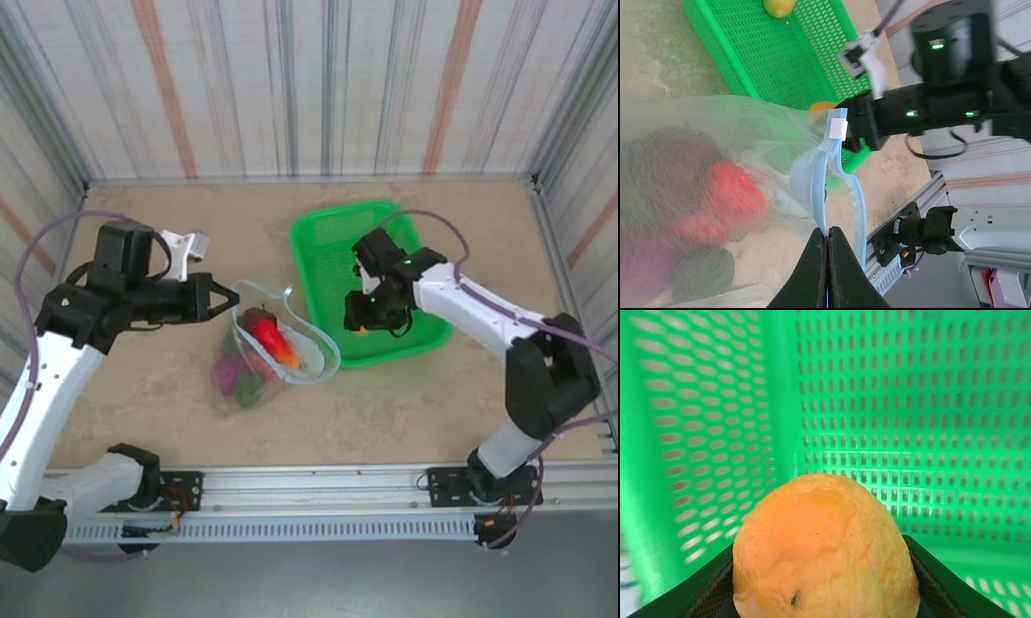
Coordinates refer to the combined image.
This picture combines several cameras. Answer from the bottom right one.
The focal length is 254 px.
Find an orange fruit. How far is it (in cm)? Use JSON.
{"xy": [825, 548], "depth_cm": 6.8}
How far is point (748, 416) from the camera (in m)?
0.146
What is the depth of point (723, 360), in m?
0.128
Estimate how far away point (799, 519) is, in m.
0.072
